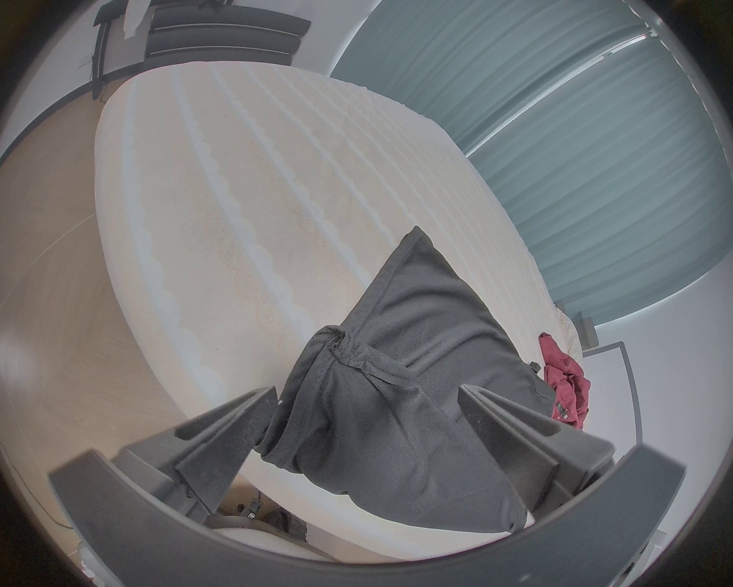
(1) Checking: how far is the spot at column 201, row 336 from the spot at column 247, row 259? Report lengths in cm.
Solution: Best guess: 7 cm.
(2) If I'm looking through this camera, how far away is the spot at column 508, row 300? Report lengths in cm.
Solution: Somewhere near 44 cm.
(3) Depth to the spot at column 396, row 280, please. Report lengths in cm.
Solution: About 22 cm.
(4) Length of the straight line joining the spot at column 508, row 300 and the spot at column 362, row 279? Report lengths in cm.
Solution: approx 44 cm
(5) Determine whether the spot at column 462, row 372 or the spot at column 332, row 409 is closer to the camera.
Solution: It looks like the spot at column 332, row 409 is nearer.
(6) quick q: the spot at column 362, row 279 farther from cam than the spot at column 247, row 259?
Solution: yes
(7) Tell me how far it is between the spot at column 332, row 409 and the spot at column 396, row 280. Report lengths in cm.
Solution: About 14 cm, straight-line.
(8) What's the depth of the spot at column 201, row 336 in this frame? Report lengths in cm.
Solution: The spot at column 201, row 336 sits about 11 cm away.
